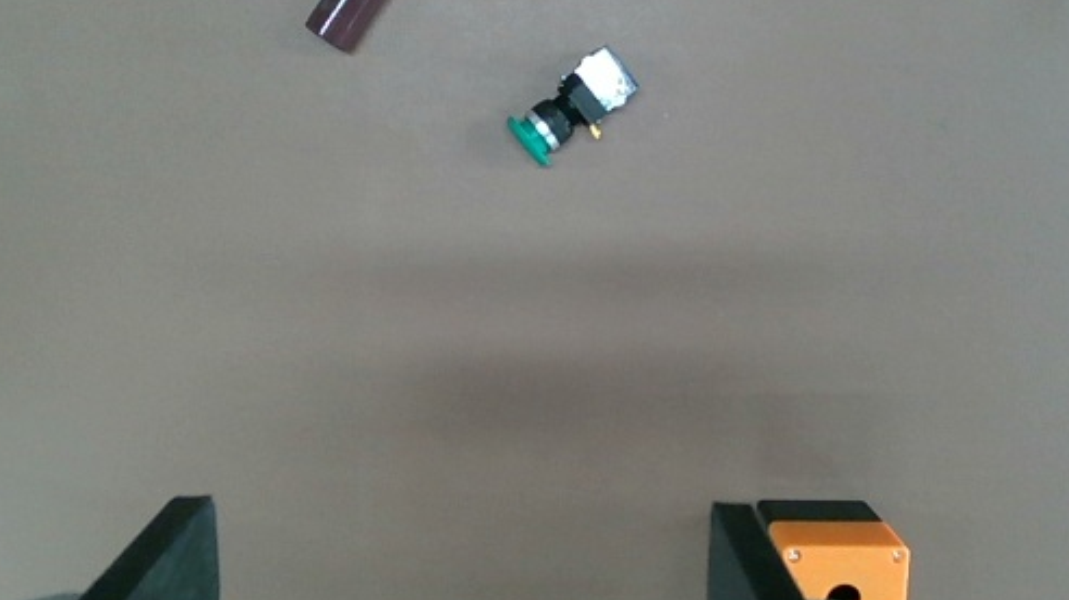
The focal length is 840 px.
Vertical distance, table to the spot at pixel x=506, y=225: 0.0 inches
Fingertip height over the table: 15.3 inches
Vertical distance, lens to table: 21.4 inches
